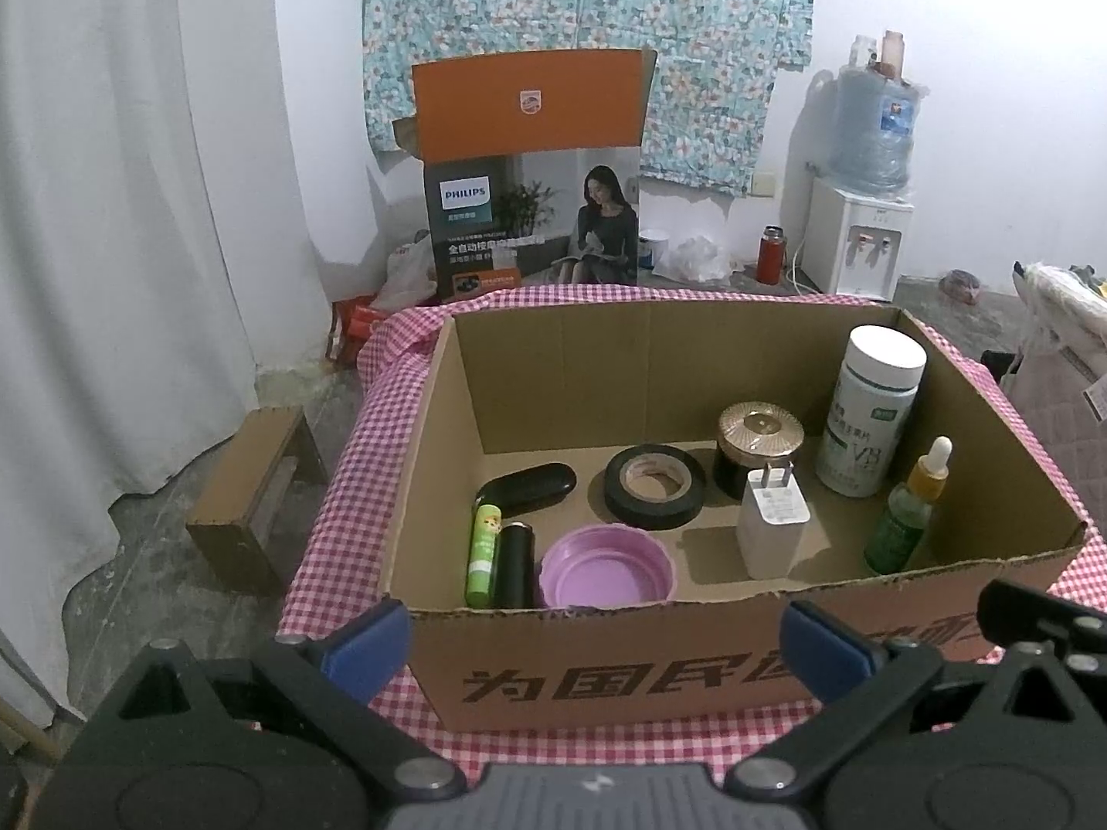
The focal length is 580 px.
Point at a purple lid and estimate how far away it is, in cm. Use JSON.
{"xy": [606, 566], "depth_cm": 33.3}
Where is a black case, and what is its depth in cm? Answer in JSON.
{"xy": [525, 485], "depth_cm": 37.9}
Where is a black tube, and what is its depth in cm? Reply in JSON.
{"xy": [515, 566], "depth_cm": 32.0}
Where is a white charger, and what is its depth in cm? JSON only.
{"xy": [772, 520], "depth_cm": 30.4}
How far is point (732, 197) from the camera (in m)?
1.745
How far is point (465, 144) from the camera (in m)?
0.994
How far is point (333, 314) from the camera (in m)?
1.386
